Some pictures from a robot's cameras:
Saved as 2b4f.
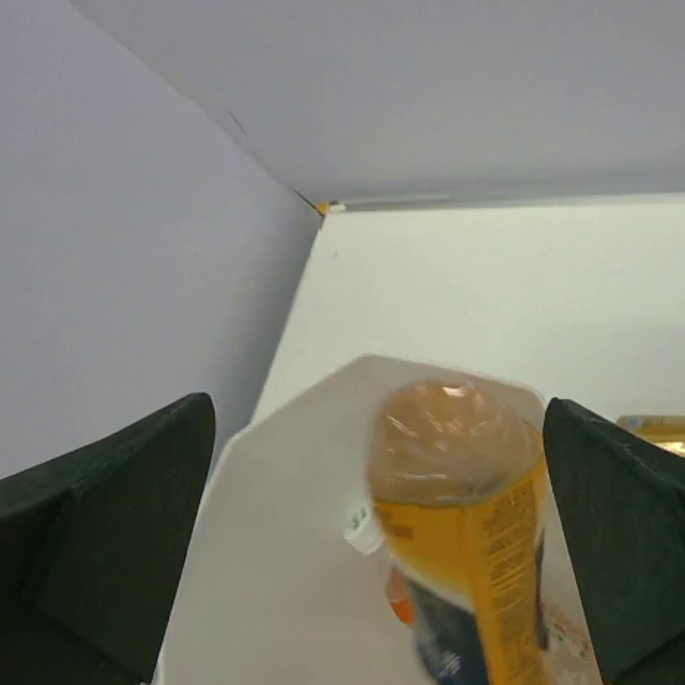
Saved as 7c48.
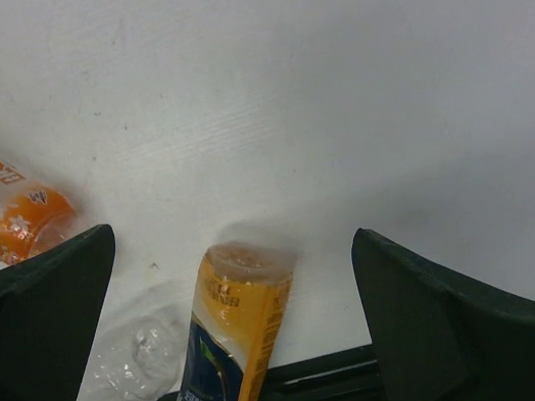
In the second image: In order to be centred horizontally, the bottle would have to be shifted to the right.
